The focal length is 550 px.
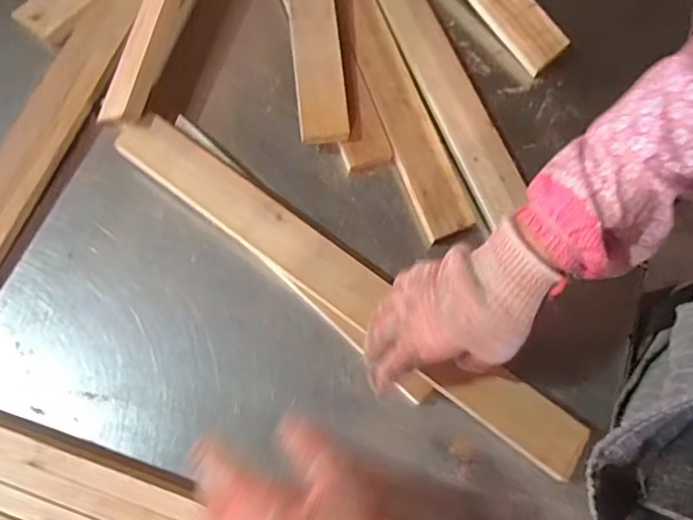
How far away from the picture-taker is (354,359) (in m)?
0.549

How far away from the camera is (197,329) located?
1.809 ft

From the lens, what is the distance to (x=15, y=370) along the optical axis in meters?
0.520

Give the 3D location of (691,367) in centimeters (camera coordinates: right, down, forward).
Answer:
(16.7, 5.2, 26.7)

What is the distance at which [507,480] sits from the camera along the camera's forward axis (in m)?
0.509

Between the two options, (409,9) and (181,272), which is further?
(409,9)

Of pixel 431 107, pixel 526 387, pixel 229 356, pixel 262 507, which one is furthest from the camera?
pixel 431 107

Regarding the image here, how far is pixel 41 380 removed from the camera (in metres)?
0.516

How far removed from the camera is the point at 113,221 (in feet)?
1.880

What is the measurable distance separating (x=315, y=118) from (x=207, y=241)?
0.563 ft

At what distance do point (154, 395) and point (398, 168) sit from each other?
1.101 ft

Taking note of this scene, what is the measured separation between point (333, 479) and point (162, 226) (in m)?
0.348

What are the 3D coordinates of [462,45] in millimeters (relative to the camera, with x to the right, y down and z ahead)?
(135, -251, 649)

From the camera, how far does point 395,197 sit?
0.592 metres

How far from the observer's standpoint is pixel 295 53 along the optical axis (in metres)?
0.600

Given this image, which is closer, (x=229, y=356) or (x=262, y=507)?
(x=262, y=507)

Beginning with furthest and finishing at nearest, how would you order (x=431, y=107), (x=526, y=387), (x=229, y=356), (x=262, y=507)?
(x=431, y=107) → (x=229, y=356) → (x=526, y=387) → (x=262, y=507)

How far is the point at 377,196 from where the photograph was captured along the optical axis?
23.41 inches

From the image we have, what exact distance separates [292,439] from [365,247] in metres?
0.261

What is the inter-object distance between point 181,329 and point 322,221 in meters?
0.179

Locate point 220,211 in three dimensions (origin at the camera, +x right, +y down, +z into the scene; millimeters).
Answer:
(-122, -47, 537)

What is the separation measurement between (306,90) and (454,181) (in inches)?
7.19

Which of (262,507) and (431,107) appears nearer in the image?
(262,507)
